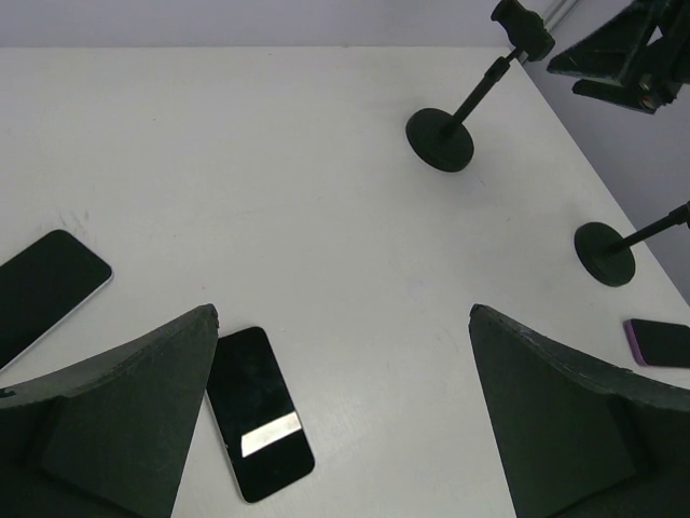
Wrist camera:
The spot at (497,321) has a depth from the camera of 12.4 cm.
Comparing how far the spot at (273,176) and the spot at (583,60) are from the camera, the farther is the spot at (273,176).
The depth of the spot at (590,258) is 64.9 cm.
The Euclidean distance from the spot at (344,351) to the spot at (273,176) measures 22.4 cm.
The depth of the spot at (344,351) is 44.9 cm.
Looking at the spot at (196,136) and the spot at (534,126), the one further back is the spot at (534,126).
